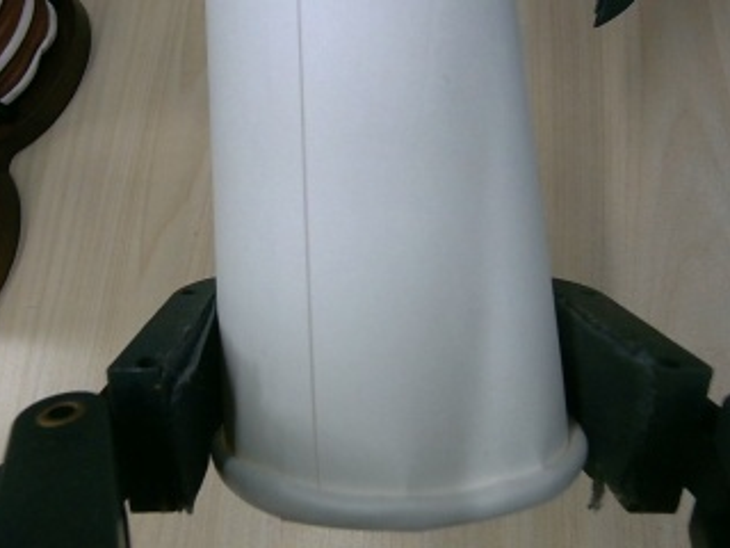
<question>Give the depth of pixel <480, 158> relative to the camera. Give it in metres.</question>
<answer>0.070</answer>
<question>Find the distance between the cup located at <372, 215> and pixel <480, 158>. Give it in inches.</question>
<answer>0.7</answer>
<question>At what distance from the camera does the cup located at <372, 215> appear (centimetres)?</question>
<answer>6.6</answer>
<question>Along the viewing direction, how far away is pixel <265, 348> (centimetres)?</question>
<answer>7.0</answer>
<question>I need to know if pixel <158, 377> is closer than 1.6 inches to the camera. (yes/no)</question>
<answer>no</answer>
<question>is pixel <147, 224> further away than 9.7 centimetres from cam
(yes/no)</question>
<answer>yes</answer>
